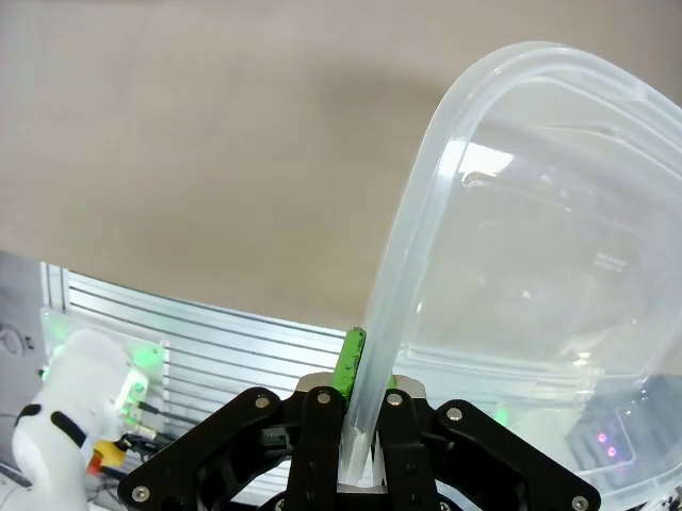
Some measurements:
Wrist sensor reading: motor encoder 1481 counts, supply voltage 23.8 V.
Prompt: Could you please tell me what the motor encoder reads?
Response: The motor encoder reads 1481 counts.

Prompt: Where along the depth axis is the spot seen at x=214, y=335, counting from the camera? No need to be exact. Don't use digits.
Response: Twenty-two inches.

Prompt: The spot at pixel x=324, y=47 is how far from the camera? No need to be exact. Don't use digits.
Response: Eleven inches.

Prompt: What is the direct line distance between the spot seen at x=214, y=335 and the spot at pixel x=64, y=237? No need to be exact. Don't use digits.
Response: Eleven inches.

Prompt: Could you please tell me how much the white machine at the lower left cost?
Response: I'm sorry, but I can't tell its price from the photo.

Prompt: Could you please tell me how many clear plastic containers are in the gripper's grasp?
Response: There is one clear plastic container in the gripper's grasp.

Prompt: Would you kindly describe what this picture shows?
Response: A black gripper with green on its fingertips is holding a see-through plastic container by its edge, with a plain beige surface, grooved metal and part of a white robot-like machine in the background.

